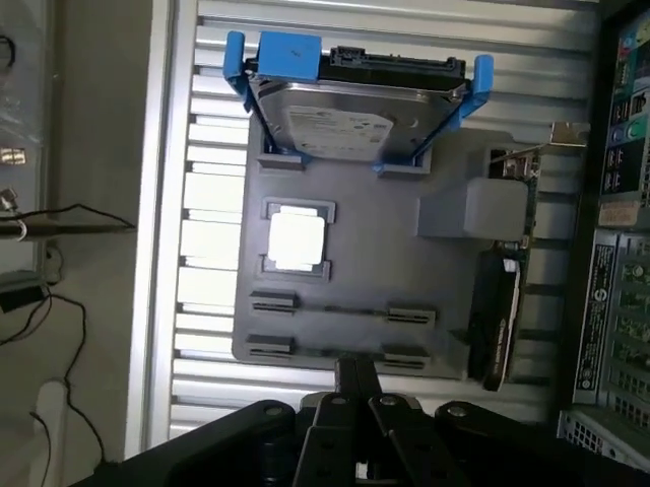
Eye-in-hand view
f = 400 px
Measure the straight-line distance from the CPU located at (298, 237) to the grey fixture tray located at (355, 255).
Options: 5 centimeters | 8 centimeters
Answer: 5 centimeters
Measure the straight-line distance from the surface at (93, 209) to the hard drive located at (349, 117).
Options: 212 centimeters | 378 centimeters | 119 centimeters | 67 centimeters
Answer: 119 centimeters
Measure the straight-line distance from the surface at (112, 193) to the surface at (562, 44).
Options: 390 centimeters | 215 centimeters | 65 centimeters | 118 centimeters
Answer: 118 centimeters
Measure the straight-line distance from the surface at (53, 324) to the surface at (210, 255).
Options: 67 centimeters | 39 centimeters | 22 centimeters | 117 centimeters
Answer: 117 centimeters
Measure the straight-line distance from the surface at (216, 311) to the surface at (373, 282).
Options: 34 centimeters | 53 centimeters | 21 centimeters | 13 centimeters
Answer: 13 centimeters
What depth does the camera see the grey fixture tray located at (355, 255) at?
Options: 48 centimeters | 33 centimeters | 15 centimeters | 22 centimeters
Answer: 33 centimeters
Less than 39 centimeters from the camera: is that where the hard drive located at (349, 117) is?
Options: No | Yes
Answer: Yes
Depth of the surface at (93, 209) minus depth of the surface at (373, 282)?
Options: 146 centimeters | 252 centimeters | 85 centimeters | 435 centimeters
Answer: 85 centimeters
